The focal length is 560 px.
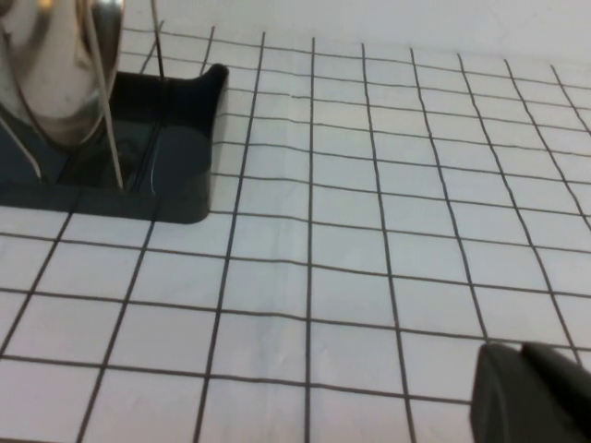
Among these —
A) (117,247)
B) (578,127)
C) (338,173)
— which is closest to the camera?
(117,247)

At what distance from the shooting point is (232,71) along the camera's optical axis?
49.1 cm

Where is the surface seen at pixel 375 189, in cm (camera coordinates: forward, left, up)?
(39.4, -5.7, 3.1)

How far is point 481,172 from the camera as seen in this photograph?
42.5cm

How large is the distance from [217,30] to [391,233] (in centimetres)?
29.7

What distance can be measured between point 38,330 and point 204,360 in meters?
0.08

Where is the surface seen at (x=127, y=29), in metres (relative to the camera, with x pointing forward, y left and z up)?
(0.521, 0.153, 0.188)

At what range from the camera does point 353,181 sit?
39.8 centimetres

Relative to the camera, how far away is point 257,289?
1.031 feet

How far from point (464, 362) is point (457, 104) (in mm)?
274

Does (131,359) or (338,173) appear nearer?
(131,359)

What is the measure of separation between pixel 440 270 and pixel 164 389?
0.580ft

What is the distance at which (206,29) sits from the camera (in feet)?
1.77

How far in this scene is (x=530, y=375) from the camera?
9.9 centimetres

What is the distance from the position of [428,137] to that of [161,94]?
21.3cm

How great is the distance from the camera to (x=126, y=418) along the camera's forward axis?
0.827ft

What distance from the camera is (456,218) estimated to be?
0.38 metres

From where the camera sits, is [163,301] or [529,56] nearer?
[163,301]

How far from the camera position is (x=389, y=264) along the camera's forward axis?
34.2 cm

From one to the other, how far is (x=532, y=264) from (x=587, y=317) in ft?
0.15

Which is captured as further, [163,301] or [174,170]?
[174,170]

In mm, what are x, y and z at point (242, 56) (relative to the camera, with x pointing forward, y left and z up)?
(510, 47, 161)

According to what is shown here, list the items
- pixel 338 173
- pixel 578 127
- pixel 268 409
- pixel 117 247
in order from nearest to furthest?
pixel 268 409
pixel 117 247
pixel 338 173
pixel 578 127
